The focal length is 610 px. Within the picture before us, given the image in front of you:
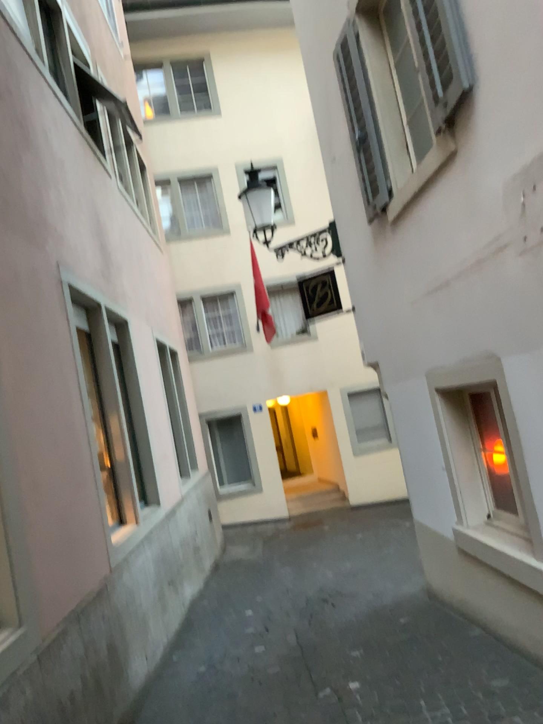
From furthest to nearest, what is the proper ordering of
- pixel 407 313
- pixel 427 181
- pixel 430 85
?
pixel 407 313, pixel 427 181, pixel 430 85

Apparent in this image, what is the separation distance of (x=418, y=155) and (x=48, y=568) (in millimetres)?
3692

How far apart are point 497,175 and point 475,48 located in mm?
642

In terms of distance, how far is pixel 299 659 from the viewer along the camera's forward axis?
4375 millimetres

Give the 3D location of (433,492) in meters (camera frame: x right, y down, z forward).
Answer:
(1.32, 1.12, 4.92)

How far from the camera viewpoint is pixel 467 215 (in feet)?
11.3

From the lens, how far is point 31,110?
182 inches

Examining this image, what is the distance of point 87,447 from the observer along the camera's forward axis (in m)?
4.52

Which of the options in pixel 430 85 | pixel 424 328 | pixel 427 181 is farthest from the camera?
pixel 424 328

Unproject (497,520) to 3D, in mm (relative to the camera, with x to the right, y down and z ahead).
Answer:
(1548, 1131, 4117)

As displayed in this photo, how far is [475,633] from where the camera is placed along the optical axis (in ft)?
13.7

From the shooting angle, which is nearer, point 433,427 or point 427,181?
point 427,181

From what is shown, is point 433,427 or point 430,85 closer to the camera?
point 430,85

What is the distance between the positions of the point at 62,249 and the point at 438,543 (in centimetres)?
377

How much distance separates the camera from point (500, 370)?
11.5ft

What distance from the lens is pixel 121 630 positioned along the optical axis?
4250 mm

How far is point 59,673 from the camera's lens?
3.09 metres

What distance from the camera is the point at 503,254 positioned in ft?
10.2

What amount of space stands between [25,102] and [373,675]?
4.67 metres

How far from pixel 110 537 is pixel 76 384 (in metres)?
1.23

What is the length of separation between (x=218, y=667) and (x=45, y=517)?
201 cm

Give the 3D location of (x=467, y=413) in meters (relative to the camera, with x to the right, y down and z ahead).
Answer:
(1.42, 0.43, 4.38)
